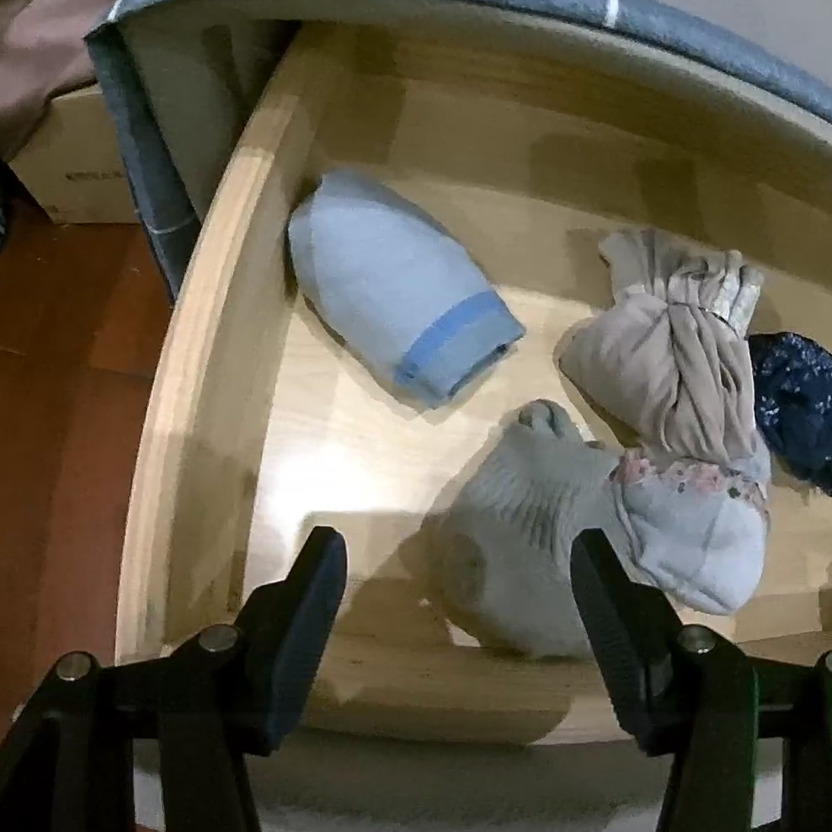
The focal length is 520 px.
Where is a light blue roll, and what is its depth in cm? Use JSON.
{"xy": [397, 306], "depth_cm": 17.8}
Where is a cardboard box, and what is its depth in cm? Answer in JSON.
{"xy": [77, 153], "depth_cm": 40.0}
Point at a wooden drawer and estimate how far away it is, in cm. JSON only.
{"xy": [195, 407], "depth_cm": 13.4}
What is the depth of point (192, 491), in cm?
13.6
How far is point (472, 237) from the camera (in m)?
0.240
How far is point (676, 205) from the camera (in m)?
0.269
